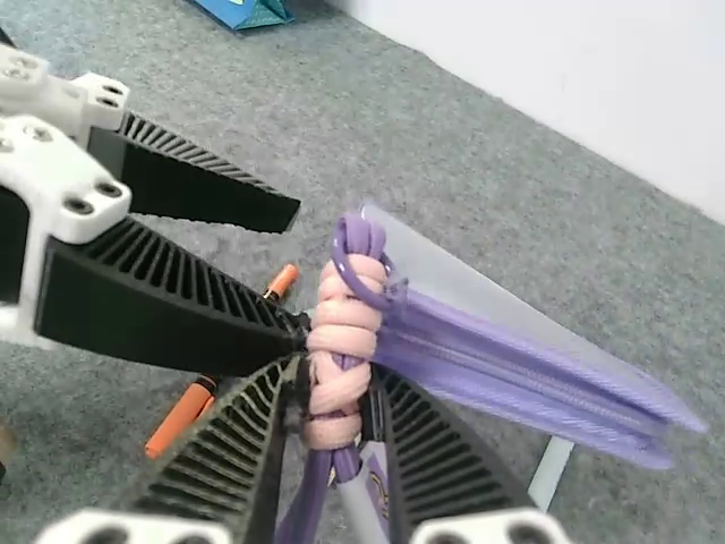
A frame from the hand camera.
- Distance of the surface at (475, 456) from the lens? Answer in mm.
- 91 mm.
- Distance of the surface at (620, 192) from the lens? Answer in mm.
- 466 mm.
- Distance of the surface at (573, 322) from the lens? Answer in mm.
- 357 mm.
- Distance of the surface at (509, 127) from the lens? Answer in mm.
- 505 mm.
- Distance of the surface at (47, 104) from the lens? Answer in mm.
- 128 mm.
- Distance of the surface at (401, 163) from the lens? Answer in mm.
- 438 mm.
